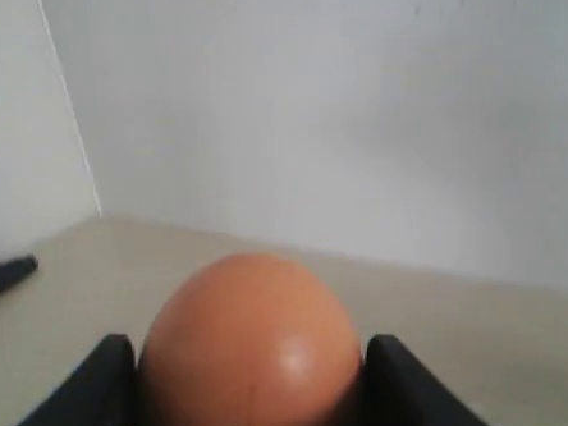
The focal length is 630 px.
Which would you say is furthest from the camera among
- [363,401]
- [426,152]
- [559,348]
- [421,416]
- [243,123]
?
[243,123]

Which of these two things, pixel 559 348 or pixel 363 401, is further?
pixel 559 348

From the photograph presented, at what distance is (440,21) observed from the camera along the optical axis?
0.565 meters

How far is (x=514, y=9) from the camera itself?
52.3 cm

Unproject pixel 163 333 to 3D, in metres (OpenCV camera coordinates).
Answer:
(-0.021, 0.021, 0.107)

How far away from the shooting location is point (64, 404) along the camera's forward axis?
0.087 m

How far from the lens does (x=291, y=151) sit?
2.426ft

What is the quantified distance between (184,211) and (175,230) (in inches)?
1.78

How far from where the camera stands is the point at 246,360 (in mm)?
99

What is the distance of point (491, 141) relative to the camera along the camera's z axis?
58.0 centimetres

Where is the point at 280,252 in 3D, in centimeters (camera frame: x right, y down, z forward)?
(-0.4, 5.0, 79.5)

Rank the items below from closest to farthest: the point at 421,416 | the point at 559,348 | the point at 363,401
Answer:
the point at 421,416 < the point at 363,401 < the point at 559,348

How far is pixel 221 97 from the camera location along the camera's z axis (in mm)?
775

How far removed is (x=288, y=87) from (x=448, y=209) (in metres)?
0.218

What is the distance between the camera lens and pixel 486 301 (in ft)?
2.010

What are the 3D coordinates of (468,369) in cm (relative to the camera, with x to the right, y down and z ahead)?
(14.8, 12.5, 51.7)

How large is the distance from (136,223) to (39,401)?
0.468 m

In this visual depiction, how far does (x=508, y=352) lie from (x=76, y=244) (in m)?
0.666

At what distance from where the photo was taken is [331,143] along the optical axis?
695mm

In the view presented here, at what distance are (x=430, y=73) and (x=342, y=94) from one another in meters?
0.102

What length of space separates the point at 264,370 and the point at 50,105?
0.949 meters

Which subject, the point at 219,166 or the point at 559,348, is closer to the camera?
the point at 559,348

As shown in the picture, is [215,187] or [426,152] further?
[215,187]
